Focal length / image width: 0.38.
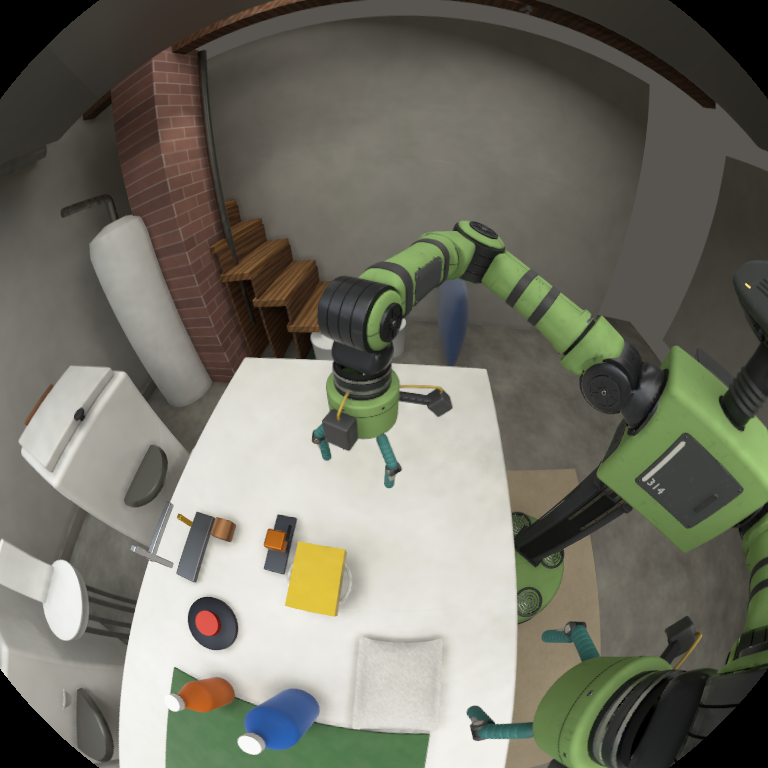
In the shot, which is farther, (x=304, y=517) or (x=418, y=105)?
(x=418, y=105)

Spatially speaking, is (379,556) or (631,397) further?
(379,556)

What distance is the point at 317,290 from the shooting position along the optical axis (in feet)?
7.609

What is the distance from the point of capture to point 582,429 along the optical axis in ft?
5.655

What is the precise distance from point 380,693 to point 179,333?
2201mm

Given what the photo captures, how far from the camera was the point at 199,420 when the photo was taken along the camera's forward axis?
184.9cm

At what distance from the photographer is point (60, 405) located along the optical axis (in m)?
0.692

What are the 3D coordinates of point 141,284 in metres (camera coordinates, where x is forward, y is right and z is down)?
(1.271, -1.510, -0.620)

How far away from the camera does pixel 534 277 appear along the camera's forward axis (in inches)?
14.57

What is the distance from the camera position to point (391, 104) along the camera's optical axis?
1.328 metres

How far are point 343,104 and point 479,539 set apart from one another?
249.9cm

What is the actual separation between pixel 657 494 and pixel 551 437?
1591 millimetres

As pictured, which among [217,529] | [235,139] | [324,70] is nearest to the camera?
[217,529]

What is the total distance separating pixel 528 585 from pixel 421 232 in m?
2.366

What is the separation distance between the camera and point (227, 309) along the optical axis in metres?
1.858

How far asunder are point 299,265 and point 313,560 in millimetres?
2280

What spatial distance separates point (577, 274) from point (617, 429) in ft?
7.697

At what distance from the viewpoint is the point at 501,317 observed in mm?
2516

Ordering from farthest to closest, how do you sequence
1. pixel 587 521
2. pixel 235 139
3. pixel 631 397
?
pixel 235 139, pixel 587 521, pixel 631 397

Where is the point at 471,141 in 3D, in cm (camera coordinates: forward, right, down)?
(146.9, 62.1, -172.1)

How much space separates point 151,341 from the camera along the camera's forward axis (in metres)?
1.503

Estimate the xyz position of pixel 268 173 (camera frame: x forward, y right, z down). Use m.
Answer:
(1.733, -0.917, -1.671)

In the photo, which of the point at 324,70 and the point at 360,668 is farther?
the point at 324,70
